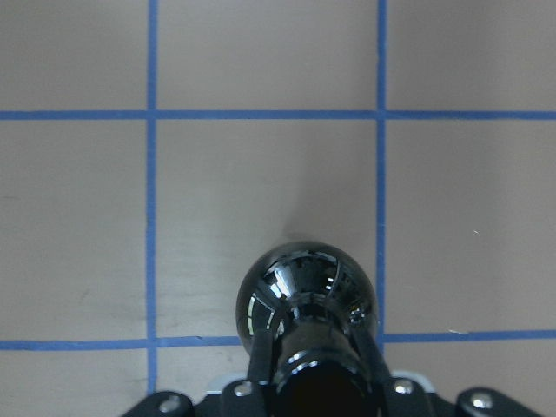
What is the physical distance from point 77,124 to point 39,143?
0.145ft

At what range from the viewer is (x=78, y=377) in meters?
0.419

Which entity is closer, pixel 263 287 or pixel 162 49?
pixel 263 287

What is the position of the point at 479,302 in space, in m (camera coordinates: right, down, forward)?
(0.211, 0.102, 0.430)

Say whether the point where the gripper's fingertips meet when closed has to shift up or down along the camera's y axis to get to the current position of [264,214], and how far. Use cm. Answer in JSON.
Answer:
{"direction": "up", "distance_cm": 5.2}

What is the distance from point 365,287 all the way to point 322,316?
0.193 ft

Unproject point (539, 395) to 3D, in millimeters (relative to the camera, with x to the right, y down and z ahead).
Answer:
(280, 204, 434)

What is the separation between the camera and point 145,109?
417 millimetres

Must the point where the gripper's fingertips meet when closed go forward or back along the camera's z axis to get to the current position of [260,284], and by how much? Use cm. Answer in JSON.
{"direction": "forward", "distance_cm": 4.4}

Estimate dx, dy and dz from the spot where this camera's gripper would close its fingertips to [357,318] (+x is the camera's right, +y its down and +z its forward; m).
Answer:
(0.025, -0.005, 0.035)

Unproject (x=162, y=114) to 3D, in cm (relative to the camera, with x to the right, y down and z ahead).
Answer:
(-12.3, -9.7, 41.7)

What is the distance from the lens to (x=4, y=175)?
41.4cm

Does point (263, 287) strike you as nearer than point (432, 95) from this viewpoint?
Yes

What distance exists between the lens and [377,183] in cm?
42.5

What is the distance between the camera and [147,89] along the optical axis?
416 millimetres

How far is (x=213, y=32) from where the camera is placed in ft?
1.369

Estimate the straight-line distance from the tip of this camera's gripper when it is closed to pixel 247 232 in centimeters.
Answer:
26.8

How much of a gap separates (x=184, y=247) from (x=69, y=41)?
24.3 centimetres

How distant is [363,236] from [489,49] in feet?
0.790

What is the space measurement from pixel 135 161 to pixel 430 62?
32.7cm

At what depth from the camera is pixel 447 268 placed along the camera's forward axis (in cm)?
42.8

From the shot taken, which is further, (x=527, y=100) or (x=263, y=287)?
(x=527, y=100)

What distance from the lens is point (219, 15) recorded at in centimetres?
41.7

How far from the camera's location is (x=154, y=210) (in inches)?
16.48

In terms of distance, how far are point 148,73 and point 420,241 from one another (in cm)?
33.4
